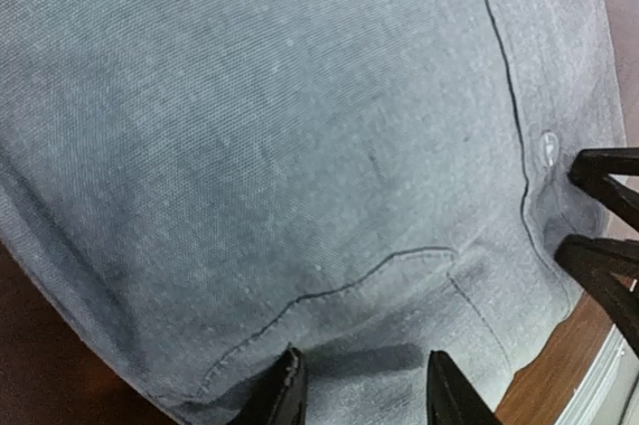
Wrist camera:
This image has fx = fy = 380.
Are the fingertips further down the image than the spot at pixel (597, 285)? Yes.
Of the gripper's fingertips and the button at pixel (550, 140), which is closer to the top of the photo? The button at pixel (550, 140).
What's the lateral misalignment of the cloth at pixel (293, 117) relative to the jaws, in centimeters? 1.6 centimeters to the left.
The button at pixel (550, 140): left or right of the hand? Right.
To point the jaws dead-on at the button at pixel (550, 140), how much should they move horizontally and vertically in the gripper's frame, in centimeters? 7.7 centimeters to the right; 4.0 centimeters up.
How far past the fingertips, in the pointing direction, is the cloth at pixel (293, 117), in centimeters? Approximately 1.7 centimeters.
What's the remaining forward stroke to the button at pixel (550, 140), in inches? Approximately 2.9 inches.
